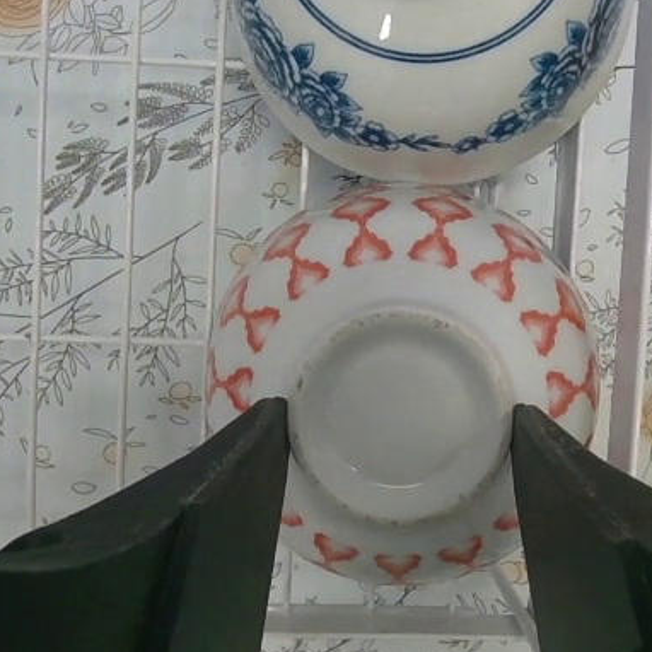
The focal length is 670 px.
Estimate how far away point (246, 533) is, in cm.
11.1
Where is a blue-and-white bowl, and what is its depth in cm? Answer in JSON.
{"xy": [430, 52], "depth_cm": 15.5}
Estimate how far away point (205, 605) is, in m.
0.090
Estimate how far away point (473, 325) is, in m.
0.147
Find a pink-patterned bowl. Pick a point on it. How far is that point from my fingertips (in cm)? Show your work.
Where the fingertips would meet: at (398, 420), depth ≈ 14.9 cm
Pink-patterned bowl: at (405, 311), depth ≈ 14.4 cm
Ahead = object depth - fingertip depth = 14.4 - 14.9 = -0.5 cm
Right of the fingertips ≈ 0.1 cm
Down from the fingertips ≈ -2.4 cm
Straight-line distance = √(ahead² + right² + down²) = √((-0.5)² + 0.1² + (-2.4)²) = 2.5 cm
